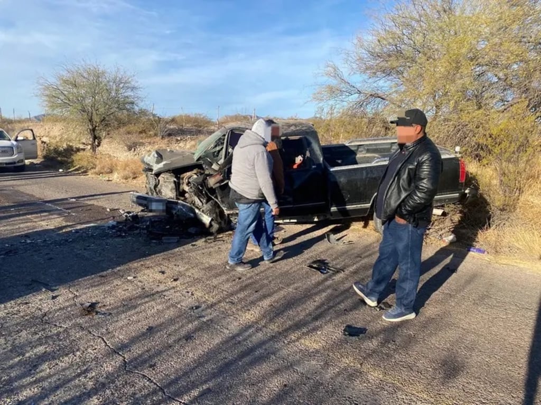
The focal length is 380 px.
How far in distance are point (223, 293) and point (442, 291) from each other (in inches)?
93.9

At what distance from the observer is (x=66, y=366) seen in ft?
8.94

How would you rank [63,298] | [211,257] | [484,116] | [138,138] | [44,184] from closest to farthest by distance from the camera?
[63,298] < [211,257] < [484,116] < [44,184] < [138,138]

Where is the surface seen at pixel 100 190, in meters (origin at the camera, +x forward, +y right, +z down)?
(10.76, -4.78, -0.34)

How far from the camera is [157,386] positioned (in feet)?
8.26

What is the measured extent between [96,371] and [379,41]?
40.9 feet

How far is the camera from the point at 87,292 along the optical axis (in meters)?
3.99

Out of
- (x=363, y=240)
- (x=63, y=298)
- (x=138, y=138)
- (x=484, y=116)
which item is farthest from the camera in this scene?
(x=138, y=138)

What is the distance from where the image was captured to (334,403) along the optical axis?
7.85 ft

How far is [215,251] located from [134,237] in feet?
4.85

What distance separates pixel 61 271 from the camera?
4574mm

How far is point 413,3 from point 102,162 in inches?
485

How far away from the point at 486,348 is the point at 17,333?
3.82m

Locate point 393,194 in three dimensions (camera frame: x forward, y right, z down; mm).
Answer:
(3359, 1080, -74)

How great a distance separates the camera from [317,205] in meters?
5.99

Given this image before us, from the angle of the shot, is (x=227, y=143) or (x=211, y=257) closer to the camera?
(x=211, y=257)

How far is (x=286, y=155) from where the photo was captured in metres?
6.07

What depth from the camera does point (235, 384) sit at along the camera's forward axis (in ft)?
8.39

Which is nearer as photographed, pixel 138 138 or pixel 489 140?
pixel 489 140

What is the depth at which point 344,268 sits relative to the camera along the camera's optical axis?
4891 millimetres

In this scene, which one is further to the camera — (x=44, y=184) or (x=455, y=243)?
(x=44, y=184)

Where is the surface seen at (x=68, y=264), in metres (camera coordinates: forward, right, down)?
(4.79, -2.53, 0.78)

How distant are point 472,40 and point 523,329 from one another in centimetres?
794
